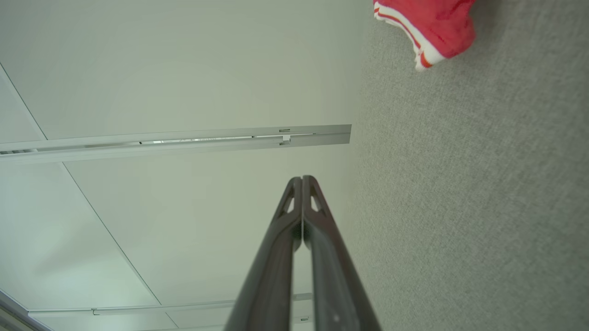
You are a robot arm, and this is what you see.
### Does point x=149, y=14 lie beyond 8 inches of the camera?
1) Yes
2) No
1)

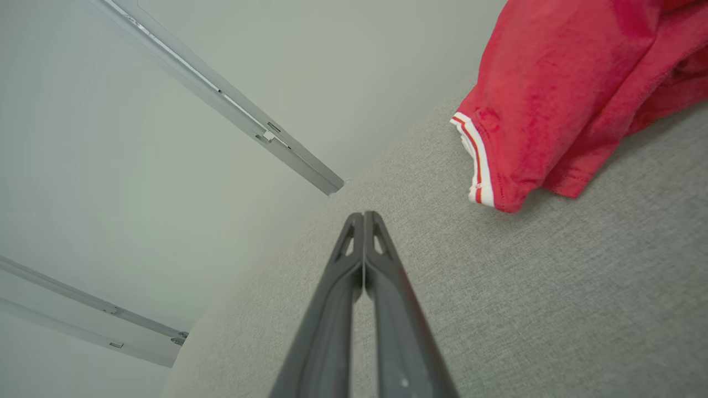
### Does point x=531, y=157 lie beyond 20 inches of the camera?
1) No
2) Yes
1)

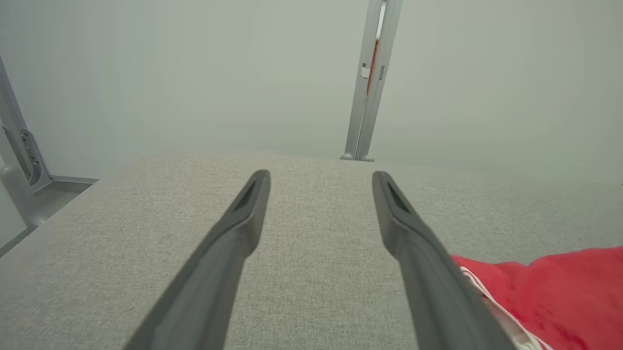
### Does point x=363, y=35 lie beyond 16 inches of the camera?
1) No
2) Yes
2)

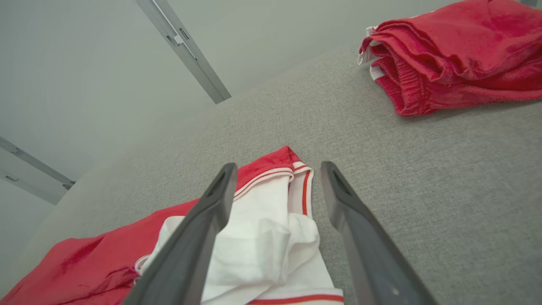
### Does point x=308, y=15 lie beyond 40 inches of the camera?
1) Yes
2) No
2)

